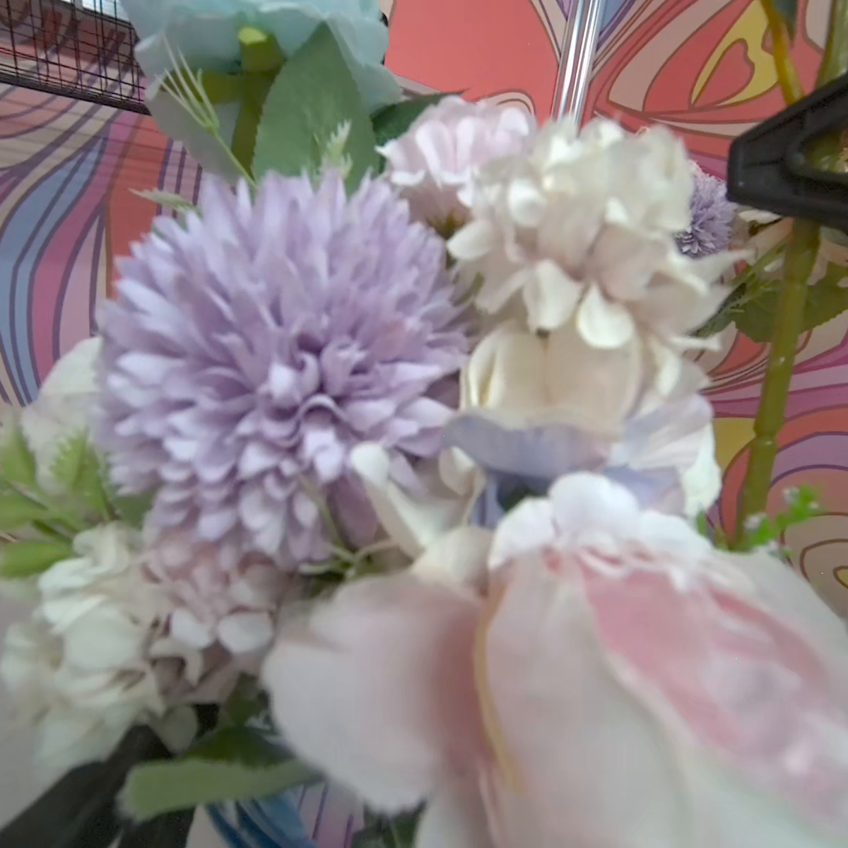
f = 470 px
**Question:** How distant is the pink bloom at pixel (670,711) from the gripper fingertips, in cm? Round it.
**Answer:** 6cm

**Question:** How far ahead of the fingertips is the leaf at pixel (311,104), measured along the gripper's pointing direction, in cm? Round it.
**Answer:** 8cm

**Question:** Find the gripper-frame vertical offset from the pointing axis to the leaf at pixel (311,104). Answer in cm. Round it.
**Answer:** 10cm up

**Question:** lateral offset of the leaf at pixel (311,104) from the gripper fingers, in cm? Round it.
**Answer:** 3cm to the left

